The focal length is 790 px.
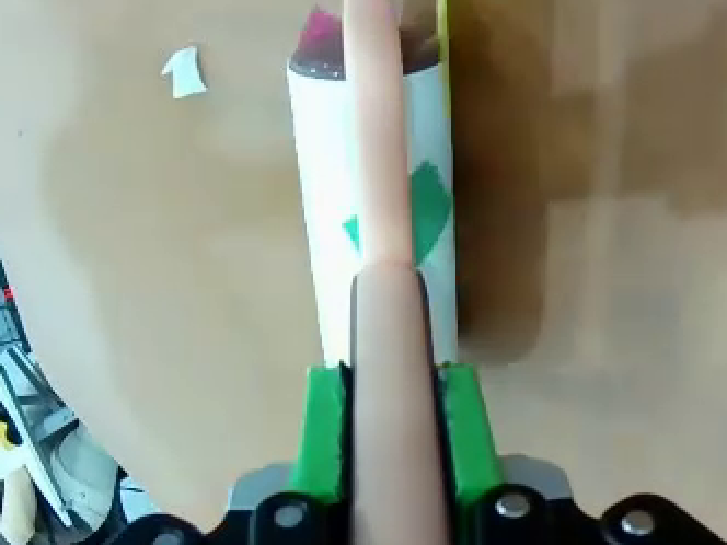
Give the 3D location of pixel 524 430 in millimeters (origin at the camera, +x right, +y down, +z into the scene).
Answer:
(52, 52, 255)

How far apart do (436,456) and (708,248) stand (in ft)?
0.283

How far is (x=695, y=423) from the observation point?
7.84 inches

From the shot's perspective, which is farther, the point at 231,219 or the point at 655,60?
the point at 231,219

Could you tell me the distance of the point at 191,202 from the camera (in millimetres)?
374

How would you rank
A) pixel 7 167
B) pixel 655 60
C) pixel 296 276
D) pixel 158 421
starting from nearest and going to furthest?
pixel 655 60 < pixel 296 276 < pixel 158 421 < pixel 7 167

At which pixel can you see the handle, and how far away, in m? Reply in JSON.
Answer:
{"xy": [393, 454], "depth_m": 0.140}

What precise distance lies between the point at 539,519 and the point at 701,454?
0.362ft

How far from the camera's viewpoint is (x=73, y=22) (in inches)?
15.99

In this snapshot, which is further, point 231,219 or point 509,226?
point 231,219

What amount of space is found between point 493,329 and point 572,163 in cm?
6.8

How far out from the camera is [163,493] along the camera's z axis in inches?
25.45

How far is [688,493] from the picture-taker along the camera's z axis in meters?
0.210

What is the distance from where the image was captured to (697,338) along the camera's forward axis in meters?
0.189

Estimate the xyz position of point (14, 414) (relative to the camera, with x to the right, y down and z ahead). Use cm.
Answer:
(-86.6, 35.7, 183.9)

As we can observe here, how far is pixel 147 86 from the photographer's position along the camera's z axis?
0.364m

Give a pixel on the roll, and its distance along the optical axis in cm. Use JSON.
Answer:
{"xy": [371, 169], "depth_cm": 19.1}

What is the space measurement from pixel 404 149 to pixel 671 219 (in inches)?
2.63

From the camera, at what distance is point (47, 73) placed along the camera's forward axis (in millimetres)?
467
